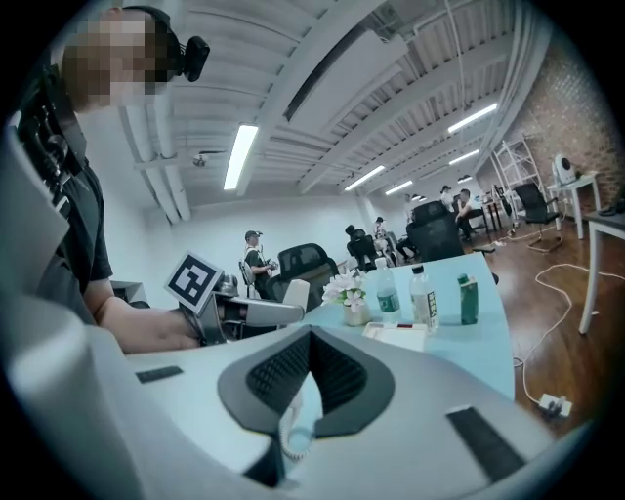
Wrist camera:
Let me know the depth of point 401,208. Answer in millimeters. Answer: Roughly 4722 mm
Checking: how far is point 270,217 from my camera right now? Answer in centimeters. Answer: Roughly 313.1 cm
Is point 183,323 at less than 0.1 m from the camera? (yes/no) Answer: No
